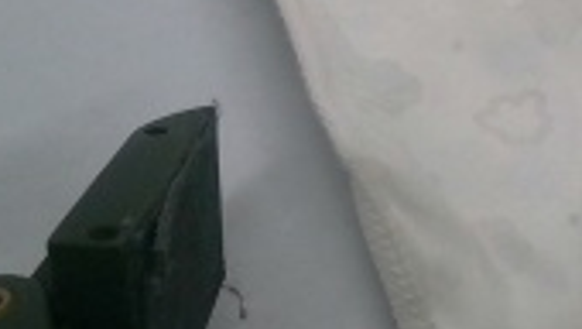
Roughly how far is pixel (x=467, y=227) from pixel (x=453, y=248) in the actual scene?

0.7 centimetres

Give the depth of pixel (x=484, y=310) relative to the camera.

12.5 centimetres

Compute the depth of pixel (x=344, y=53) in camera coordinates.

14.3 centimetres

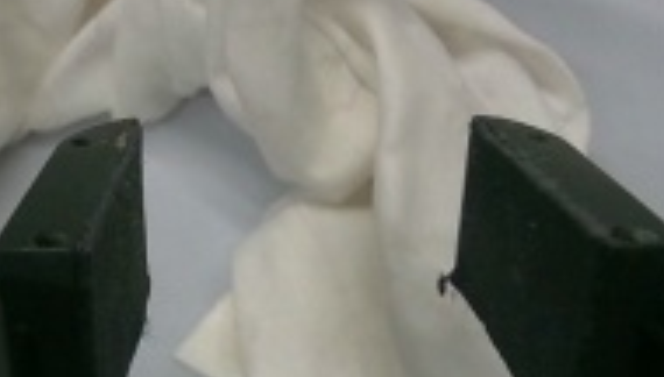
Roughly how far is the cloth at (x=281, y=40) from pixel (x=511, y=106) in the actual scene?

5.9 centimetres

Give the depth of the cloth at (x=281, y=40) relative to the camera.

16.1 centimetres

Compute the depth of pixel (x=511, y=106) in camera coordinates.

18.5 centimetres

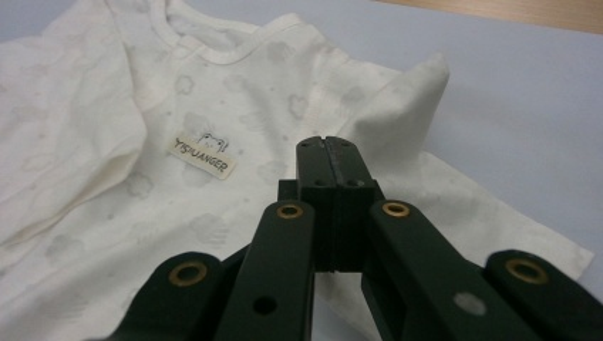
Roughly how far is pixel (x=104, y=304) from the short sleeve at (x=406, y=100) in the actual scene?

16.1 centimetres

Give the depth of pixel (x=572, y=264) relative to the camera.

12.7 centimetres

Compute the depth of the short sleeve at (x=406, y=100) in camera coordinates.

12.3 centimetres

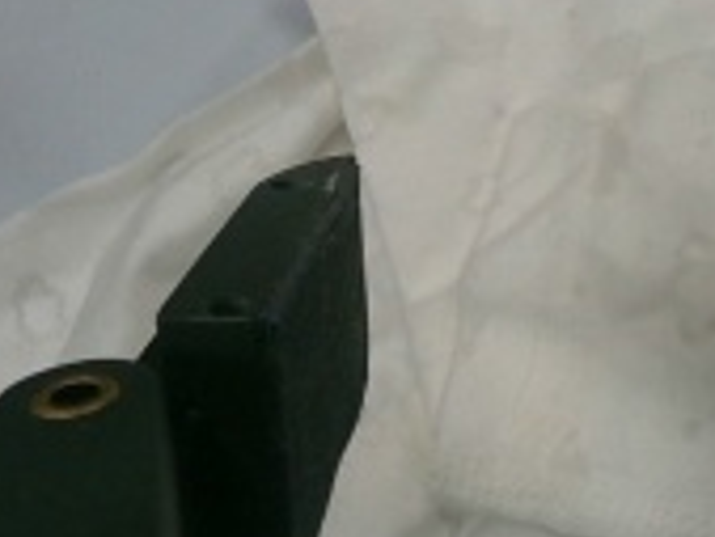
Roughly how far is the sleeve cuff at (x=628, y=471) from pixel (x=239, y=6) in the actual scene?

16.9 centimetres

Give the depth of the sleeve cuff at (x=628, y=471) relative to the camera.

13.9 centimetres

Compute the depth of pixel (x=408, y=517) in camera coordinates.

15.6 centimetres

